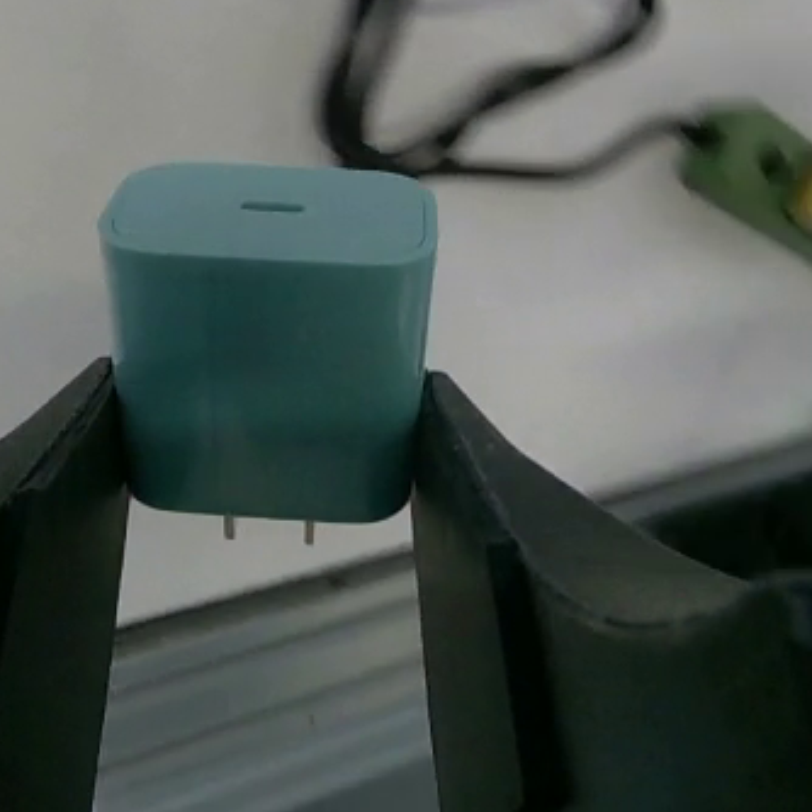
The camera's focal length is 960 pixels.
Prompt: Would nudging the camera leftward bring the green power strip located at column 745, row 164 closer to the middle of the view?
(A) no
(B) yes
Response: A

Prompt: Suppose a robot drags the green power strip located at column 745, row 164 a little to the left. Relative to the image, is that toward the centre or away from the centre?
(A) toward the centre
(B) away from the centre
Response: A

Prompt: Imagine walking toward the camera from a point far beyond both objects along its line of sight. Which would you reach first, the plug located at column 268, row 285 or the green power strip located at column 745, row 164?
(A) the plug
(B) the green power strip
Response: B

